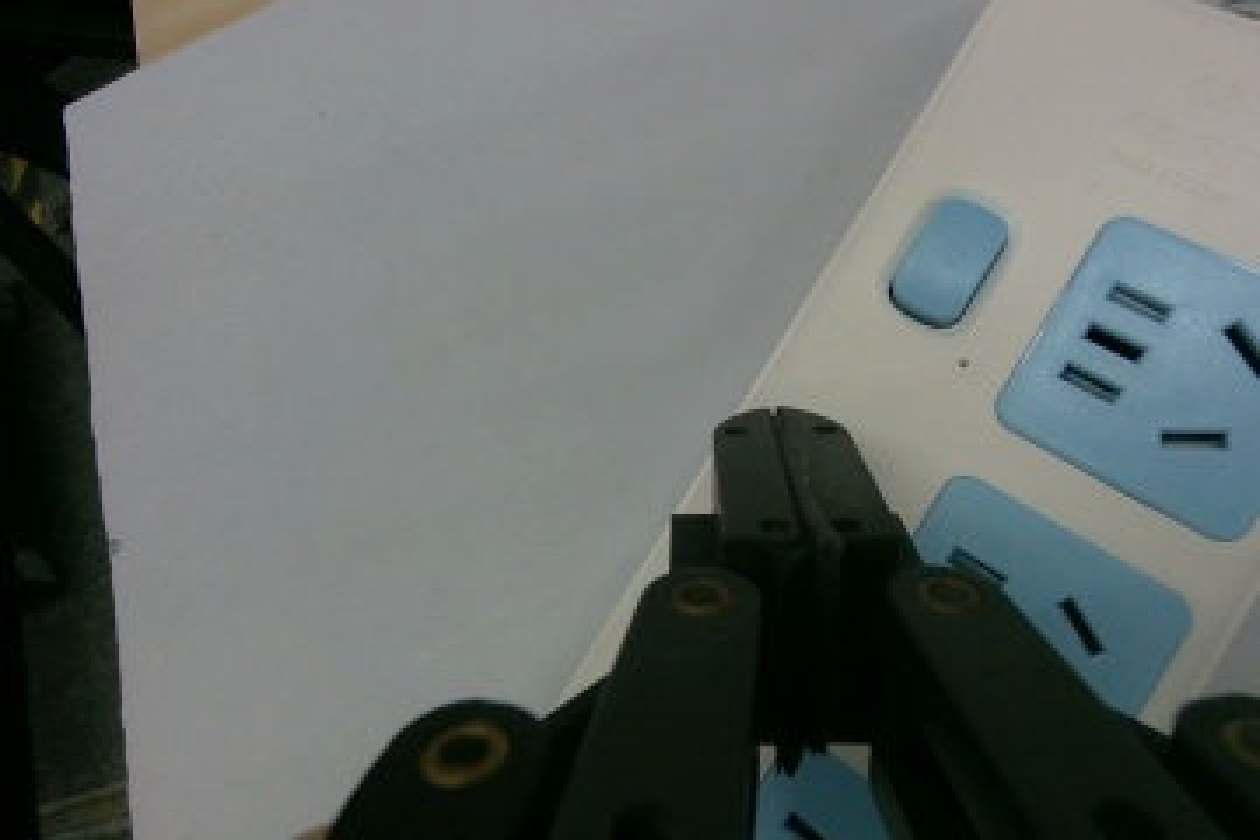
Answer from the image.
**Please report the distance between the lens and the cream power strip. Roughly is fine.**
around 4 inches

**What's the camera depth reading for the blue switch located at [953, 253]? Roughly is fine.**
around 4 inches

